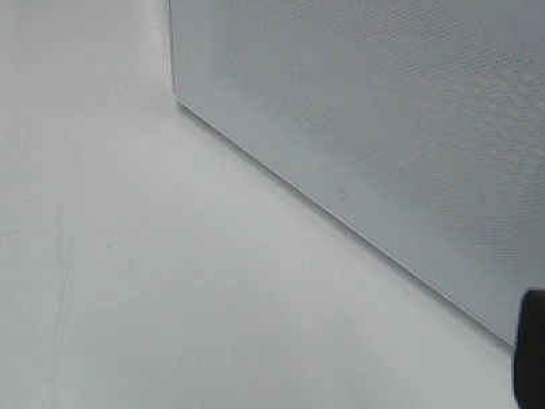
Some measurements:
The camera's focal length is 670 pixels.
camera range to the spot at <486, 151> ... 342 mm.
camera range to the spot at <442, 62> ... 331 mm.
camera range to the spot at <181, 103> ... 551 mm.
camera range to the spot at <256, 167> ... 518 mm.
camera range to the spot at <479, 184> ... 358 mm.
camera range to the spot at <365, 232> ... 466 mm.
